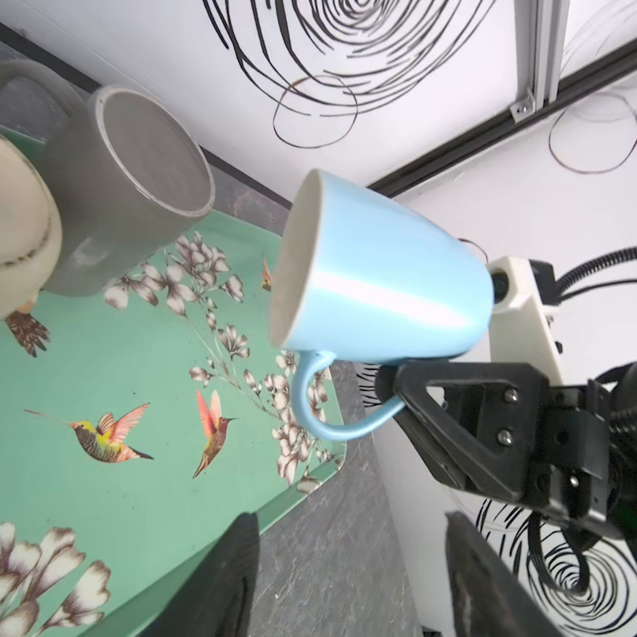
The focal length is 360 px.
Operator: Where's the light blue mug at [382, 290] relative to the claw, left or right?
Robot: right
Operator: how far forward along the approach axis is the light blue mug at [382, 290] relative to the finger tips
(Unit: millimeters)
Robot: 79 mm
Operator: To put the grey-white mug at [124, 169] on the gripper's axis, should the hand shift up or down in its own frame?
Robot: up
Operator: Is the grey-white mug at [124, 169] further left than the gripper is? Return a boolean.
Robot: true
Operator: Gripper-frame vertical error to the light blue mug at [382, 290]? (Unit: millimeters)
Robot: 32 mm up
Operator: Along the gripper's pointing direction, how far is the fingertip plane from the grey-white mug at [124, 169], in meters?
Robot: 0.137 m
